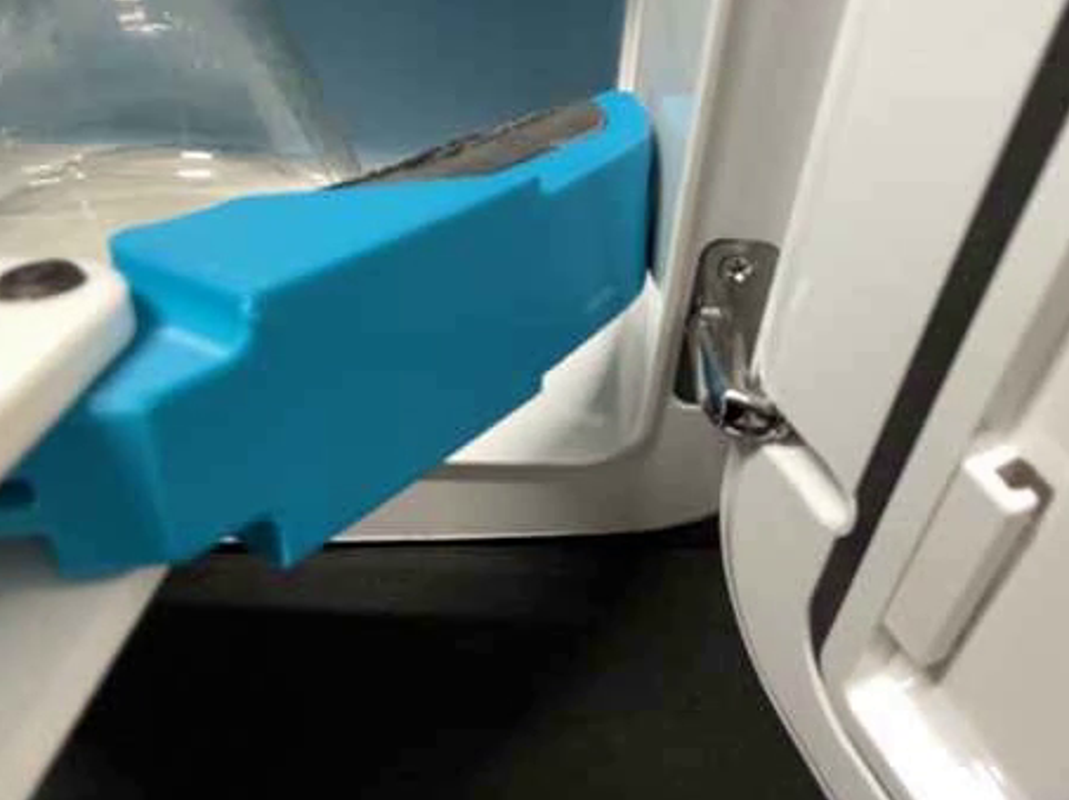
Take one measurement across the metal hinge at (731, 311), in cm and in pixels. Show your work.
True size ≈ 2.9 cm
Edges: (727, 241), (740, 438)
Size in pixels = √((740 − 727)² + (438 − 241)²) = 197 px
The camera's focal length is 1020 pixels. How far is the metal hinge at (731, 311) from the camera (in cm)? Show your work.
Distance from the camera = focal length × true size / size in pixels = 1020 × 2.9 / 197 = 15.0 cm
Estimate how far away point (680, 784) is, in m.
0.169
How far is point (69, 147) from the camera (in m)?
0.228
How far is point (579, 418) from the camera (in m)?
0.186
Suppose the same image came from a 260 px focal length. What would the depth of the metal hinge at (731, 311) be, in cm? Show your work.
Distance from the camera = focal length × true size / size in pixels = 260 × 2.9 / 197 = 3.8 cm
